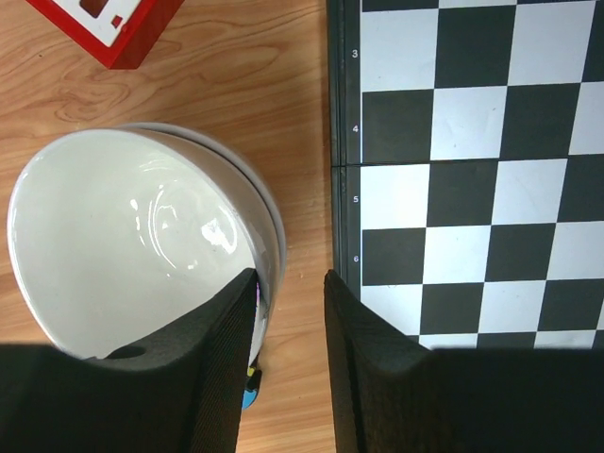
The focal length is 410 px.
Along the camera's viewing axis, the spot at pixel (26, 173) is 153mm out.
In this image, the depth of the spot at pixel (523, 135) is roughly 204mm.
The estimated distance from the spot at pixel (239, 244) to the spot at pixel (370, 284) is 80mm.
Of the spot at pixel (522, 88) and the spot at pixel (370, 284), the camera is closer to the spot at pixel (522, 88).
The camera is separated from the spot at pixel (336, 162) by 212mm.
The distance between the lens and the spot at pixel (239, 244) is 212mm.
From the viewpoint of this photo, the spot at pixel (168, 264) is 219mm away.
